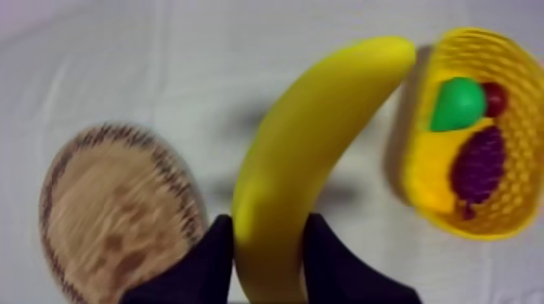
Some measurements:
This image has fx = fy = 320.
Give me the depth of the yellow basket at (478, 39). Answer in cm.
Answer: 28.6 centimeters
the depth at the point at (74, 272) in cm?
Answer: 39.1 centimeters
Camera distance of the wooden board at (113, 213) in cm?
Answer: 39.3 centimeters
